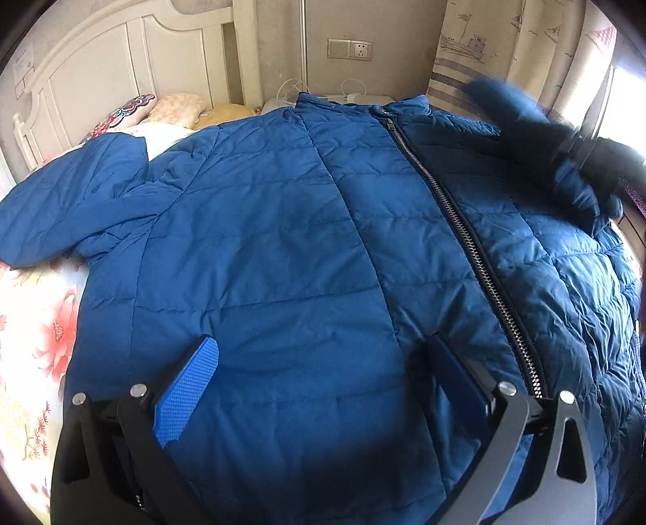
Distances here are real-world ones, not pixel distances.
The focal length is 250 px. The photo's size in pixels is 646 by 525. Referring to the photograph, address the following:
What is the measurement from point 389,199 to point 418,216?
2.1cm

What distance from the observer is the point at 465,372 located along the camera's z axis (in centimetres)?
6.8

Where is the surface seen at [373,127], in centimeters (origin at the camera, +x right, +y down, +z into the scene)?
(4.8, -13.0, 21.4)

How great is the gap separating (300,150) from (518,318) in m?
0.188

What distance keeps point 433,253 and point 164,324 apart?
13.7 centimetres

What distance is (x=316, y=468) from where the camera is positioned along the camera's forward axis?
66 mm

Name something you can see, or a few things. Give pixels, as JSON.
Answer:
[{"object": "wall socket", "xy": [351, 49]}, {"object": "bed", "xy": [35, 325]}, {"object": "curtain", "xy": [487, 43]}]

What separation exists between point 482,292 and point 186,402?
0.137 metres

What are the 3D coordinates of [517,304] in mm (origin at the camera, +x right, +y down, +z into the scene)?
(98, 21, 97)

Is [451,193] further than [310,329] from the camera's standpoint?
Yes

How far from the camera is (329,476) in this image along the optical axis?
64 mm

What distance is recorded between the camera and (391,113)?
0.764 feet

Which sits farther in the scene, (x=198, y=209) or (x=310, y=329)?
(x=198, y=209)

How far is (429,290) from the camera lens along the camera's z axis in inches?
4.26

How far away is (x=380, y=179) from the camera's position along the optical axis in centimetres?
16.0

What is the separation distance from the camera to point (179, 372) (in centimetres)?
7.0

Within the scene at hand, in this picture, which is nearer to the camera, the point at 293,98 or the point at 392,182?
the point at 392,182

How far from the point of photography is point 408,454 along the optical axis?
0.068m
